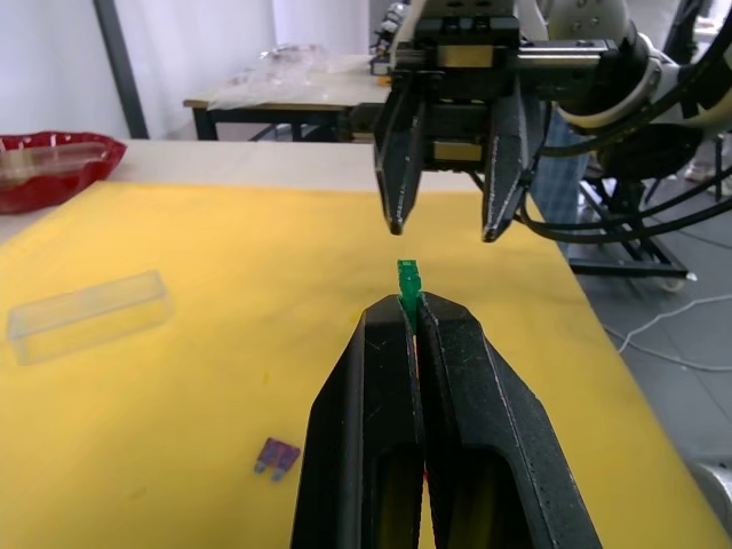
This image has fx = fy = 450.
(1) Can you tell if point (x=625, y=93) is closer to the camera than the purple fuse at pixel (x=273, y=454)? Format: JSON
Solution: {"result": false}
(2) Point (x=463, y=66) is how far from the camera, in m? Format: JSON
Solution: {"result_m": 0.16}
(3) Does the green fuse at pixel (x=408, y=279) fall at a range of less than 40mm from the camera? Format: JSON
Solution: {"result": false}
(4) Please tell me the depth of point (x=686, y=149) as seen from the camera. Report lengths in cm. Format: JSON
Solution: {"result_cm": 30}
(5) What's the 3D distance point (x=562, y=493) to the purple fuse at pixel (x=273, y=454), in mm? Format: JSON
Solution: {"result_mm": 186}
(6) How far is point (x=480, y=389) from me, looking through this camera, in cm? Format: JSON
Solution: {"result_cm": 6}
